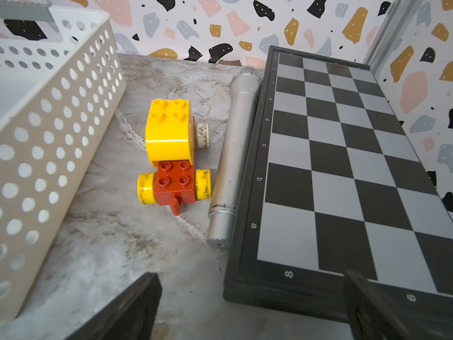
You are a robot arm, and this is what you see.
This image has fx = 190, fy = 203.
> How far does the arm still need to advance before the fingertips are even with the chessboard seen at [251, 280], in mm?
15 millimetres
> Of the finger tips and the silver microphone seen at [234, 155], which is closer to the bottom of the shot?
the finger tips
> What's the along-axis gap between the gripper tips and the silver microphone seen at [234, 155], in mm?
112 millimetres
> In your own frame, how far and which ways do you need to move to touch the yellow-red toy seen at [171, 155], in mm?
66 millimetres left, then 30 millimetres up, then 80 millimetres forward
